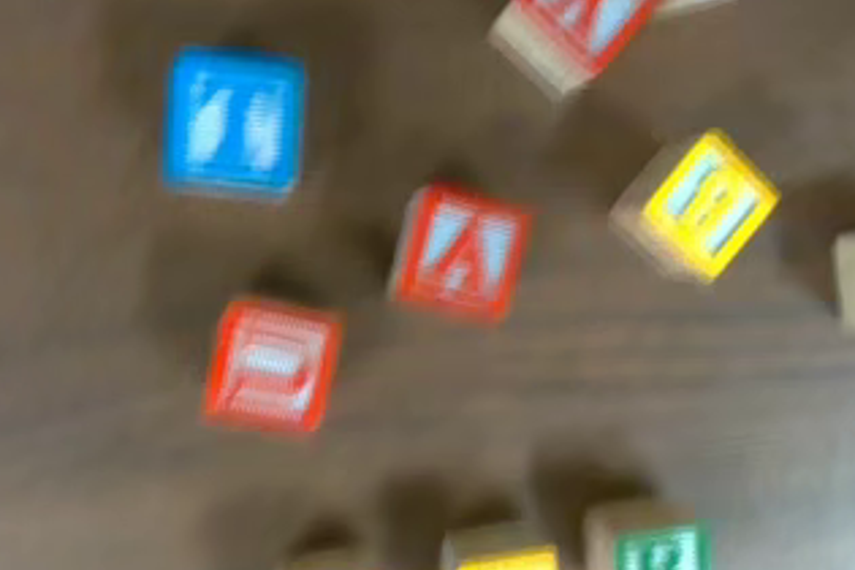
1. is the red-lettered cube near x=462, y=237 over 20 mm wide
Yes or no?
yes
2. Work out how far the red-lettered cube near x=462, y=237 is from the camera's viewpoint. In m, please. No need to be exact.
0.24
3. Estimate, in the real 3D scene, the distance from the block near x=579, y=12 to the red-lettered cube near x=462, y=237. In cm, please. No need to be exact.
7
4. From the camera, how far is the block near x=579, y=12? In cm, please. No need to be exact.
24
